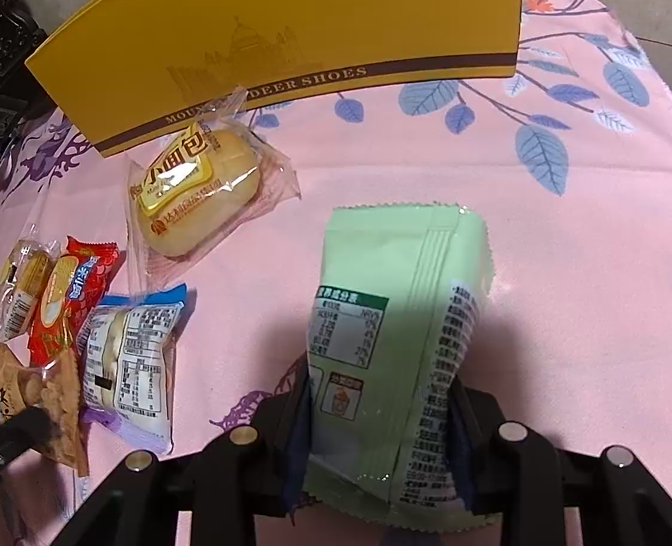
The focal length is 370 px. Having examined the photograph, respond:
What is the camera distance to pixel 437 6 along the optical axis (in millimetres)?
148

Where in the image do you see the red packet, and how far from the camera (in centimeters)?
[73, 294], 16.8 centimeters

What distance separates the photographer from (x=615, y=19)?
0.182m

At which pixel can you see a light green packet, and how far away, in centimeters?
(407, 336), 9.9 centimeters

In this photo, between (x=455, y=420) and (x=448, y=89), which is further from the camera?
(x=448, y=89)

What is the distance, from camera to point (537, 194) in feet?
0.468

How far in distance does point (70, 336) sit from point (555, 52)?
1.132 feet

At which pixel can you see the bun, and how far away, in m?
(198, 187), 0.155 m

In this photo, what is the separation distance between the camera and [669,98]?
144 millimetres

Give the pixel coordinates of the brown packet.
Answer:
(43, 401)

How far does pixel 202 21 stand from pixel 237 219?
0.383ft

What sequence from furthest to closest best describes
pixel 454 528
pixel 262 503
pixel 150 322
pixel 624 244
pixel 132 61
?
1. pixel 132 61
2. pixel 150 322
3. pixel 624 244
4. pixel 454 528
5. pixel 262 503

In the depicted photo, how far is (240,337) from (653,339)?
170 millimetres

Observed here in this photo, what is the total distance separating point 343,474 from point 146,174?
0.511ft

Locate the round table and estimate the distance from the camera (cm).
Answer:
(622, 252), 12.0 cm

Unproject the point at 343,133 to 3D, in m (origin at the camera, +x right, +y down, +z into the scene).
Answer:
(0.003, -0.076, 0.190)

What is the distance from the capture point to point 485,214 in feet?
0.478

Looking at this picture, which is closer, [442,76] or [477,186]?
[477,186]

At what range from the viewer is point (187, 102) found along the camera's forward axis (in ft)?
0.705

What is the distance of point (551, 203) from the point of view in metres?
0.139

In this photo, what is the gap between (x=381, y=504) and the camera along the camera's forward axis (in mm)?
92

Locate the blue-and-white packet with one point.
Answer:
(132, 359)

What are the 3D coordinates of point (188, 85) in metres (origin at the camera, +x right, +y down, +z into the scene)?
(-0.098, -0.119, 0.201)
